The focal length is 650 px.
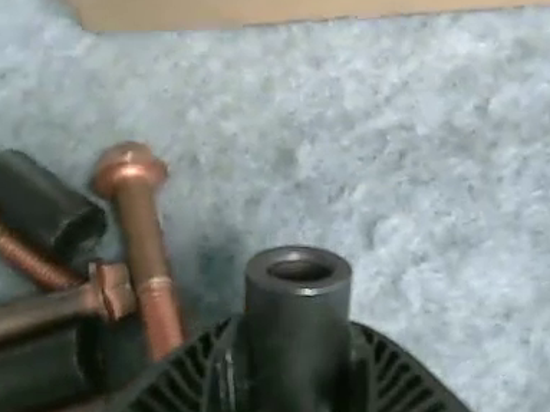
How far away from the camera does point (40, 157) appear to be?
207mm

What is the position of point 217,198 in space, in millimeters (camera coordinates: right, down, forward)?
(-17, -2, 190)

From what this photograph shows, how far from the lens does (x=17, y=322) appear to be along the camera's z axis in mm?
171

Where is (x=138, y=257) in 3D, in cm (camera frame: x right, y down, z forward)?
(-3.5, 1.4, 17.3)

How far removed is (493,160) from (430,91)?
2.9cm

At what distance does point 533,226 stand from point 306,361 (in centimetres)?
8.8

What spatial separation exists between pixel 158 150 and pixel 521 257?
0.110 meters

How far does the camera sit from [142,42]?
0.218 m

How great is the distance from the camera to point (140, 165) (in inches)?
7.23

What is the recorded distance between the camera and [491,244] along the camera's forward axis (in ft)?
0.556

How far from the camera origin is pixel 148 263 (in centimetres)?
17.1

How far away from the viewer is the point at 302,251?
4.98 inches

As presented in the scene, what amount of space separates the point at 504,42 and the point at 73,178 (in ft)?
0.451

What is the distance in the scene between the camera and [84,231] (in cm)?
18.5

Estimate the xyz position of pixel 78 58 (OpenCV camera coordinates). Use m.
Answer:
(-0.064, -0.049, 0.221)

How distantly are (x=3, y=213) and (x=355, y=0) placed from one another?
0.387 feet

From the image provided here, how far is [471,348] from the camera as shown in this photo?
16.0 cm

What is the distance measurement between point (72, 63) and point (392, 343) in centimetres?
15.3
